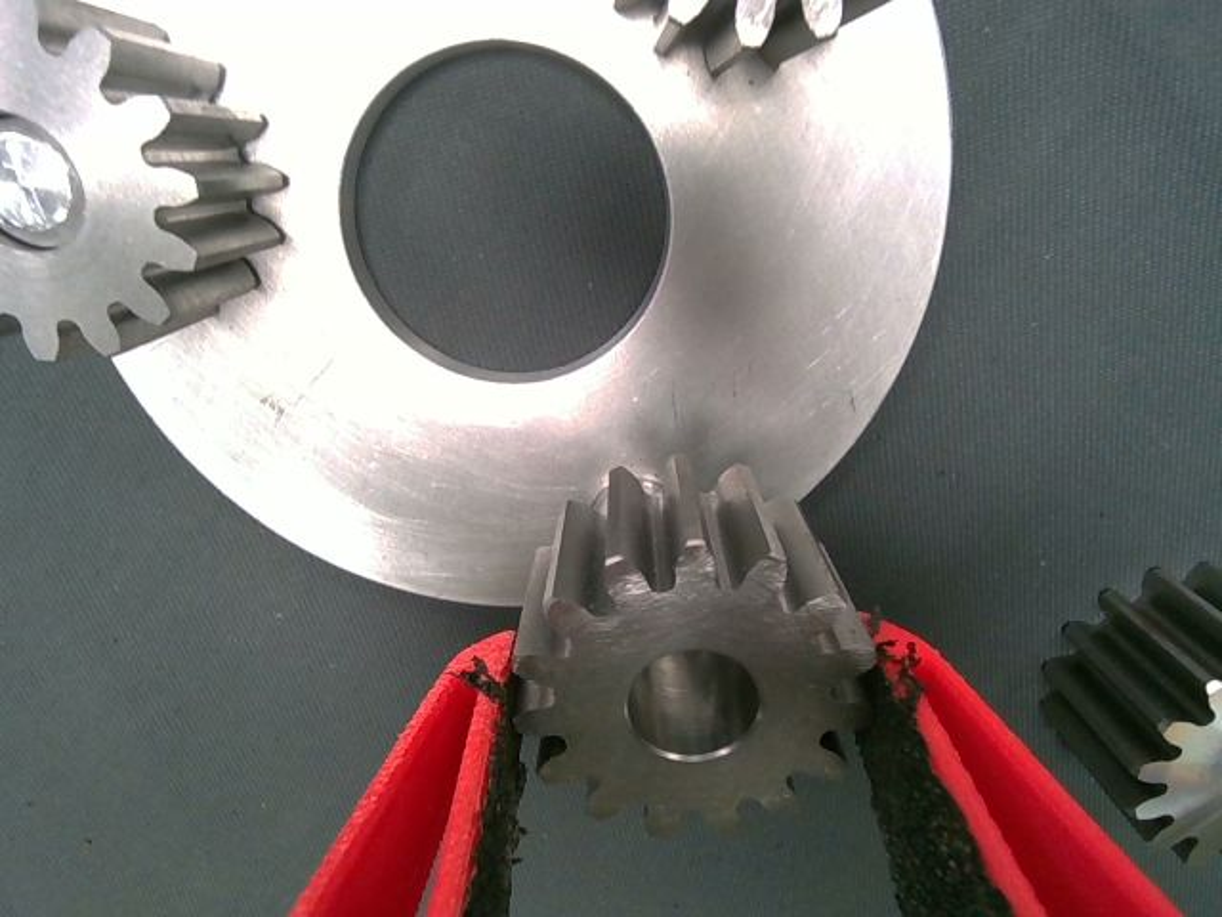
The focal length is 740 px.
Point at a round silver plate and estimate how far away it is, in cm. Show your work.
Location: (417, 469)
Opposite edges: (237, 302), (925, 302)
Size in the image = 925 - 237 = 688 px
True size ≈ 11.0 cm
Distance = focal length · true size / size in the image = 740 · 11.0 / 688 = 11.8 cm
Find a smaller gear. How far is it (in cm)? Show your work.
Location: (694, 640)
Opposite edges: (518, 646), (873, 646)
Size in the image = 873 - 518 = 355 px
True size ≈ 3.9 cm
Distance = focal length · true size / size in the image = 740 · 3.9 / 355 = 8.1 cm
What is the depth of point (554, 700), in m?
0.082
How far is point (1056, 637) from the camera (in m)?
0.156
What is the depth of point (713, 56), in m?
0.098
